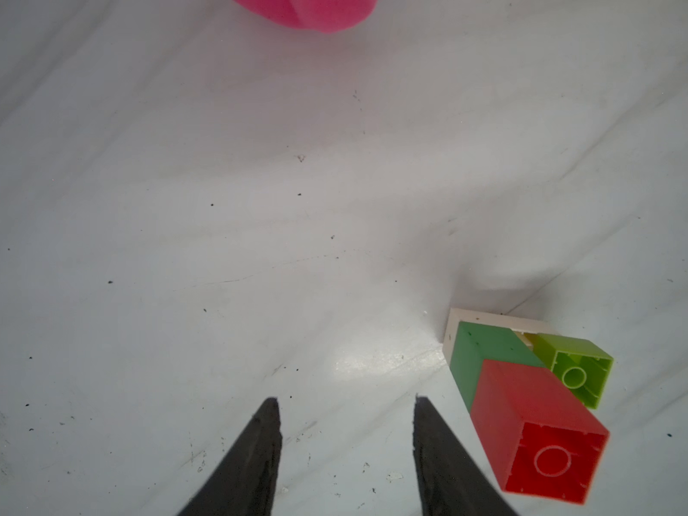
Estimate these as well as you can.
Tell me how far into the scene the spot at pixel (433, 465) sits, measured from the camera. The spot at pixel (433, 465) sits about 3 inches away.
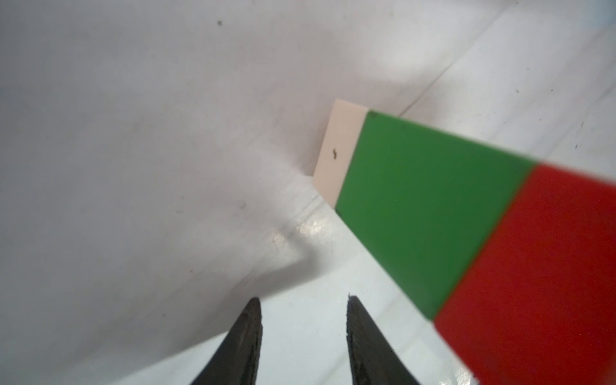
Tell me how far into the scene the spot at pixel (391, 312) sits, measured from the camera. The spot at pixel (391, 312) sits about 6 inches away.
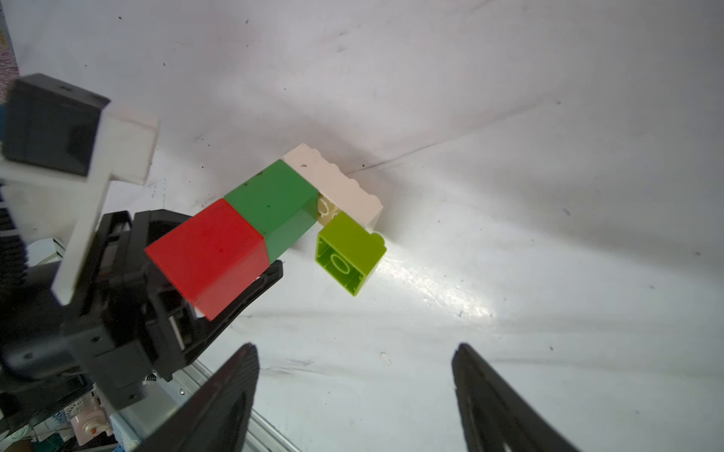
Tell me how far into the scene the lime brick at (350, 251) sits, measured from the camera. The lime brick at (350, 251) sits about 5 inches away.
